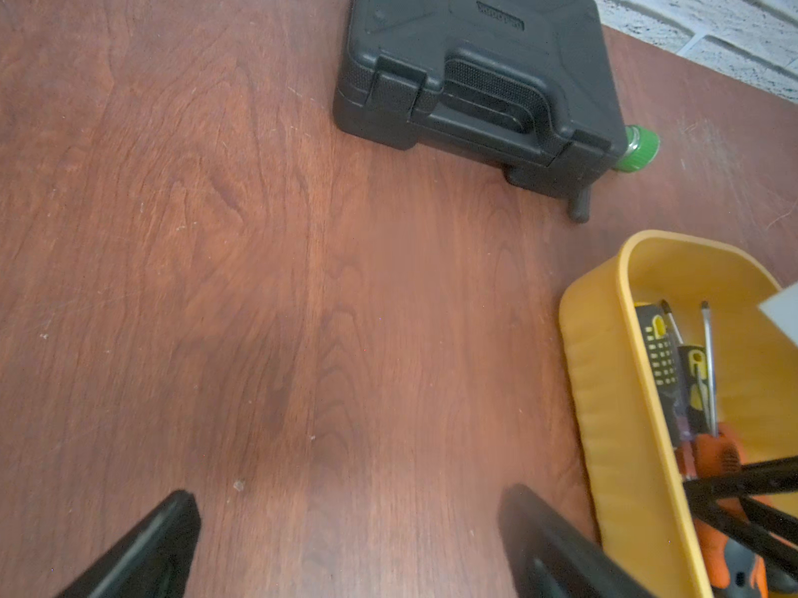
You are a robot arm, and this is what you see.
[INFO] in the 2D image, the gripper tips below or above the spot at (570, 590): above
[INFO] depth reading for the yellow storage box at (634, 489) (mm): 194
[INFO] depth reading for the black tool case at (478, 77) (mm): 253
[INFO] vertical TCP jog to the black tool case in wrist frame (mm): up: 118
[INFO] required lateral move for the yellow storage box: right
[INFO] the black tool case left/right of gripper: right
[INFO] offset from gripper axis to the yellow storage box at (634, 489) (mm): right: 163, down: 88
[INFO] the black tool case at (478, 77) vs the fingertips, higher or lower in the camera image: higher
